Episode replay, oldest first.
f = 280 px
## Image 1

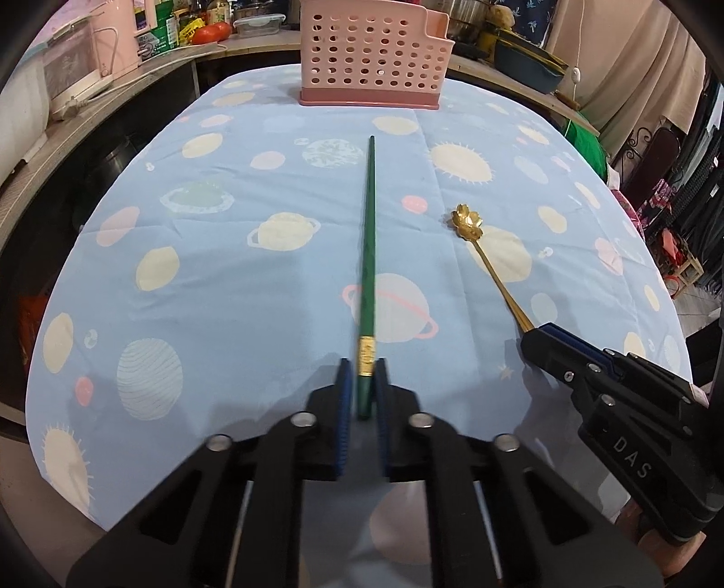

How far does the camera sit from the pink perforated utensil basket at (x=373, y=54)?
0.229 metres.
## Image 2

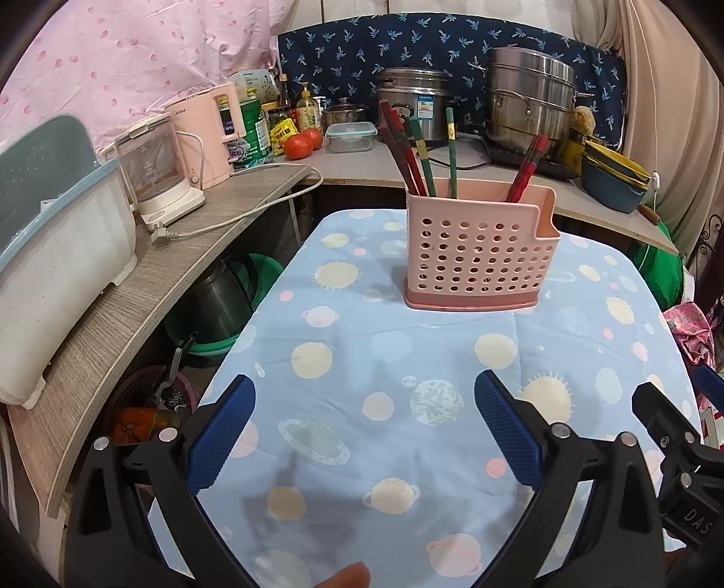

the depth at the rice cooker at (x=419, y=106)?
0.669 metres.
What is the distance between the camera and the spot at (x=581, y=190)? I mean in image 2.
0.576 metres.
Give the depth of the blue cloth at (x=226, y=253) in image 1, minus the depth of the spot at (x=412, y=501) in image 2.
-0.025 metres.
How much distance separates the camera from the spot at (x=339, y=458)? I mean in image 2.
0.213 metres.
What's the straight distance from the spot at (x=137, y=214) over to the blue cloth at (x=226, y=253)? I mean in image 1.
0.109 metres.
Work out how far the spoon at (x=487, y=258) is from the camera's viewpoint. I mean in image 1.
0.174 metres.
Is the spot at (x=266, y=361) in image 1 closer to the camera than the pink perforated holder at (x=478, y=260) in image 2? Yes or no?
Yes.
